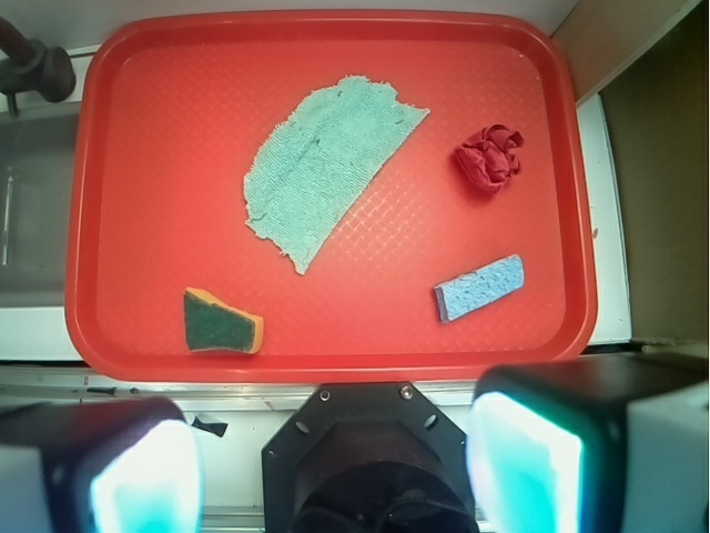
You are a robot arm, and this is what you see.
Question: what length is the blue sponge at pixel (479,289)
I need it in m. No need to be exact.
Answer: 0.08 m or so.

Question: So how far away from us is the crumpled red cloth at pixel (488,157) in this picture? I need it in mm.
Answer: It's about 277 mm away.

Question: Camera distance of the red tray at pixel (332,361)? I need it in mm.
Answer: About 280 mm.

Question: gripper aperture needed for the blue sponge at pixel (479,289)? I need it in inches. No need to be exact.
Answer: 1 in, roughly.

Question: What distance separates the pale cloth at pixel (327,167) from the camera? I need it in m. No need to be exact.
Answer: 0.30 m from the camera.

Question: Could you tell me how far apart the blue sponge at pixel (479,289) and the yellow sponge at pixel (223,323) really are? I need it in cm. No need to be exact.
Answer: roughly 20 cm

